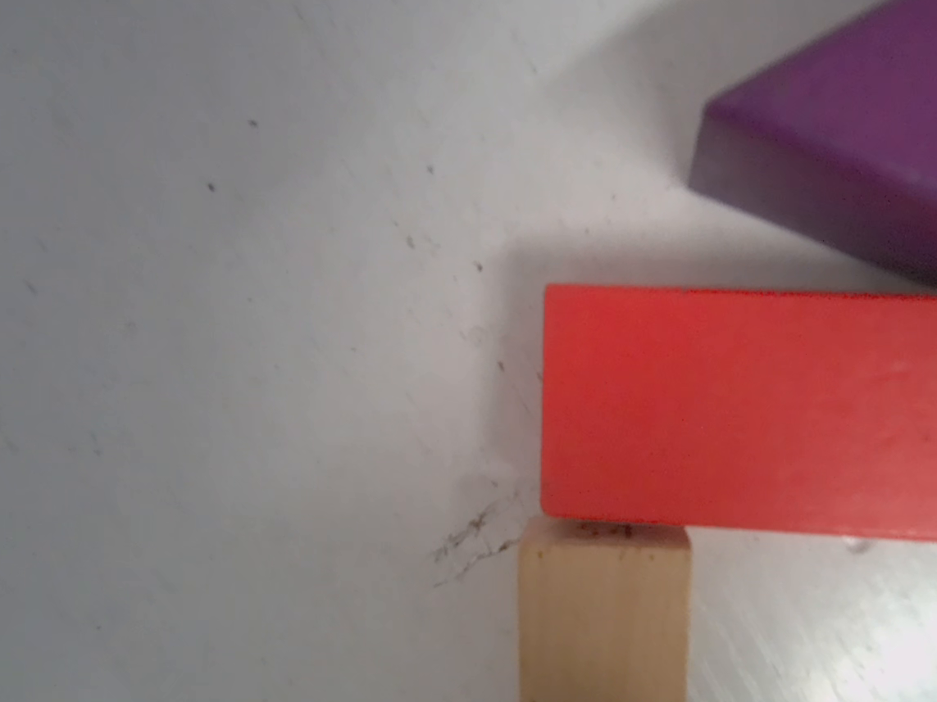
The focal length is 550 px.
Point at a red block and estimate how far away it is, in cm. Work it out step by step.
Pixel: (816, 412)
Endpoints: (777, 530), (786, 293)
Size in the image = √((786 − 777)² + (530 − 293)²) = 237 px
Actual size ≈ 2.7 cm
Distance = focal length × actual size ÷ size in the image = 550 × 2.7 ÷ 237 = 6.3 cm
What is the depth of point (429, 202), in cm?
8.4
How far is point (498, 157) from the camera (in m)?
0.081
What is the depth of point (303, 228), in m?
0.087
